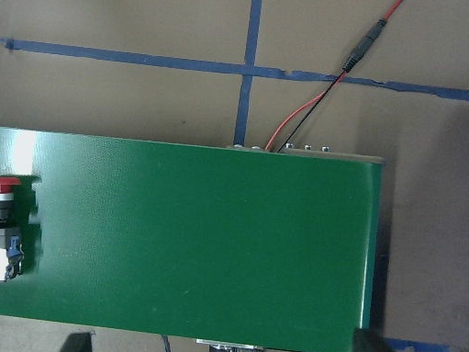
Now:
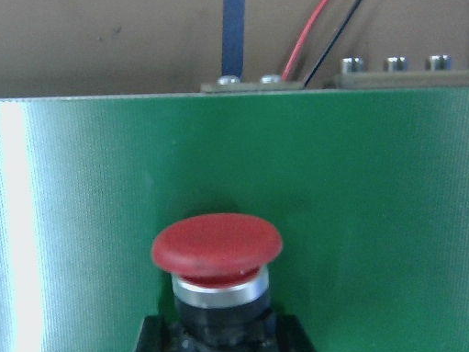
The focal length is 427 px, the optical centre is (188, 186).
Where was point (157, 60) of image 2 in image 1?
[201, 138]
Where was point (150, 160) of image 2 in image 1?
[201, 174]
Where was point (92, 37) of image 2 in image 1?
[170, 124]
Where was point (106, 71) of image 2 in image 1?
[174, 141]
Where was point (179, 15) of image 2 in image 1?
[215, 118]
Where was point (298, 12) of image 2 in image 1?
[273, 123]
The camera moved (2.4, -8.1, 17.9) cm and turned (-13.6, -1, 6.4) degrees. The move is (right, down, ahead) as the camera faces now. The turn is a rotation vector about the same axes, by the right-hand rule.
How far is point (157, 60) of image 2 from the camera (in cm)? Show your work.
Same point in image 1: (201, 138)
Lens distortion: small
Corrected for the turn = (201, 138) rotated by (13.6, 1, -6.4) degrees = (198, 29)
Disparity in x = 198 − 157 = 41 px
Pixels from centre = 198 − 188 = 10 px
Depth = (focal length × move right − pixels from centre × move ahead) ÷ disparity = (427 × 2.4 − 10 × 17.9) ÷ 41 = (1024.8 − 179) ÷ 41 = 845.8 ÷ 41 = 20.6 cm
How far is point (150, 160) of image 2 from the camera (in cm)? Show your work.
Same point in image 1: (201, 174)
Lens distortion: small
Corrected for the turn = (201, 174) rotated by (13.6, 1, -6.4) degrees = (202, 68)
Disparity in y = 68 − 160 = -92 px
Pixels from centre = 68 − 186 = -118 px
Depth = (focal length × move down − pixels from centre × move ahead) ÷ disparity = (427 × (-8.1) − (-118) × 17.9) ÷ (-92) = (-3458.7 − (-2112.2)) ÷ (-92) = -1346.5 ÷ (-92) = 14.6 cm
